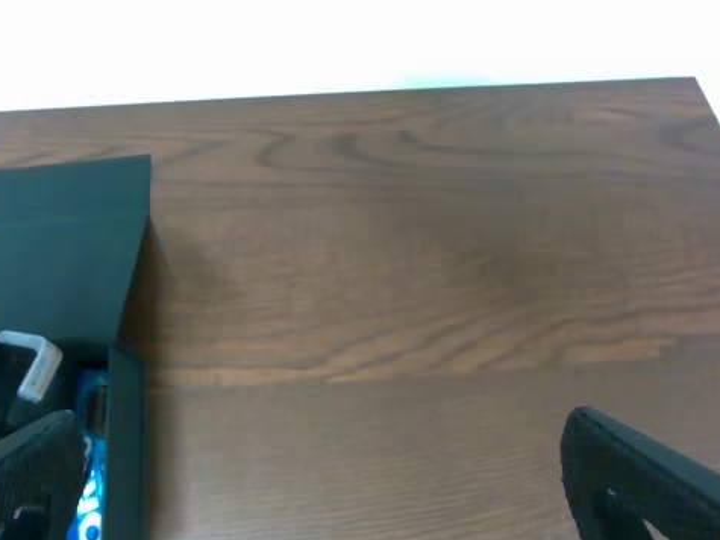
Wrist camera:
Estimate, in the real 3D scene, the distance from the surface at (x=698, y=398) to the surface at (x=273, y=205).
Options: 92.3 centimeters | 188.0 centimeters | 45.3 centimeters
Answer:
45.3 centimeters
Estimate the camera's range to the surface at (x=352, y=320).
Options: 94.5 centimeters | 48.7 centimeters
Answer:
48.7 centimeters
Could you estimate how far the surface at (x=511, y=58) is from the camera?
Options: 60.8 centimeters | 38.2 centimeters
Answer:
60.8 centimeters
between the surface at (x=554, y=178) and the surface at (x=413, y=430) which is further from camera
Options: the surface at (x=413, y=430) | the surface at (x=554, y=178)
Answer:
the surface at (x=554, y=178)
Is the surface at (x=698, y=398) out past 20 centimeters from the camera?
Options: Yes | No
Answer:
Yes
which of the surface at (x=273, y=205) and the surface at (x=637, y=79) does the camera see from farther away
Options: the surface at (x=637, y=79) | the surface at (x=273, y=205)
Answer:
the surface at (x=637, y=79)
